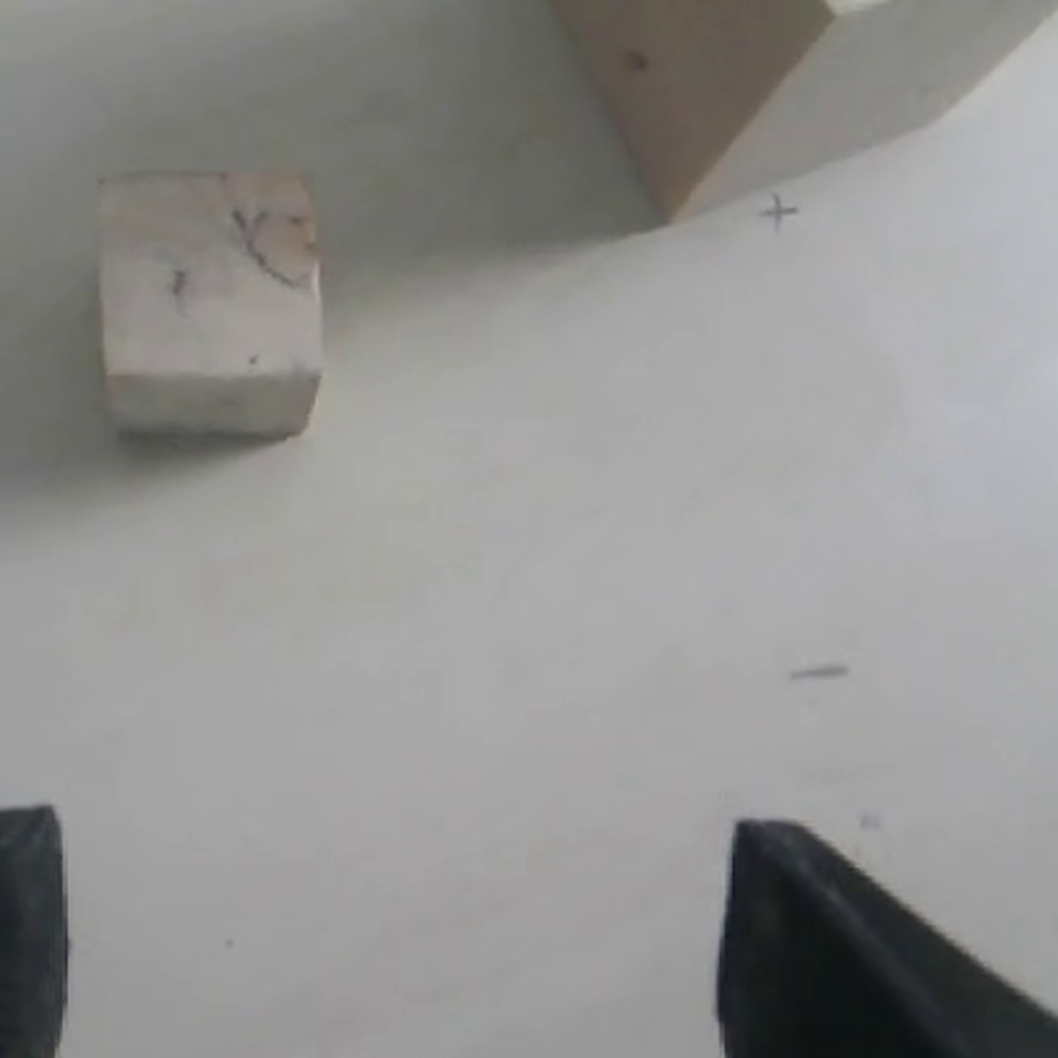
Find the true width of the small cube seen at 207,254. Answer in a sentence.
I'd estimate 39mm.
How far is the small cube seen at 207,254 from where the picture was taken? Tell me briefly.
237mm or so.
